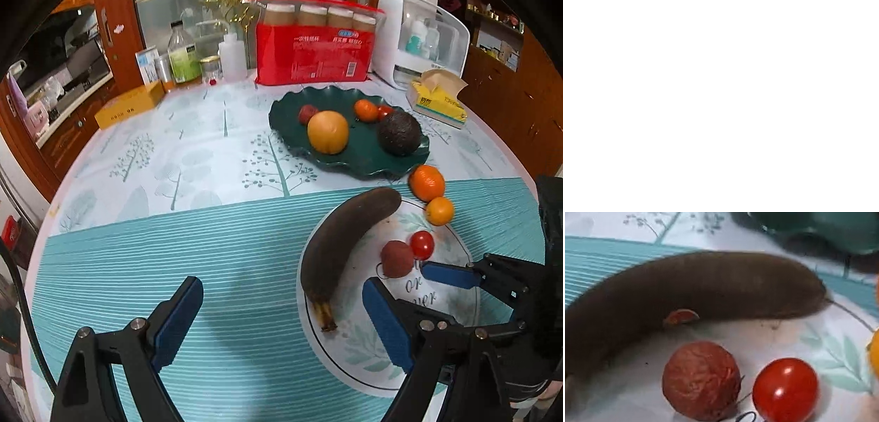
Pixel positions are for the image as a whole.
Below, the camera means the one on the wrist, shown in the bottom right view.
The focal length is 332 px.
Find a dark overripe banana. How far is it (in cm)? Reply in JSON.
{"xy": [680, 301], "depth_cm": 15.5}
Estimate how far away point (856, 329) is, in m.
0.153
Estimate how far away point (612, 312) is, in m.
0.155
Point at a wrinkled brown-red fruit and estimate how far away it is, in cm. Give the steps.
Position in the image: (701, 381)
Endpoints: (693, 419), (710, 341)
Apparent size = sqrt((710 - 693)^2 + (419 - 341)^2) = 80 px
Actual size: about 3.2 cm
Distance from the camera = focal length * actual size / apparent size = 332 * 3.2 / 80 = 13.3 cm
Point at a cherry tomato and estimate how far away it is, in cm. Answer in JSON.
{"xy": [784, 392], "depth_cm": 12.0}
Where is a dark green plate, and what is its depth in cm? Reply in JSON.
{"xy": [828, 220], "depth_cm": 19.8}
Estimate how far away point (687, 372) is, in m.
0.126
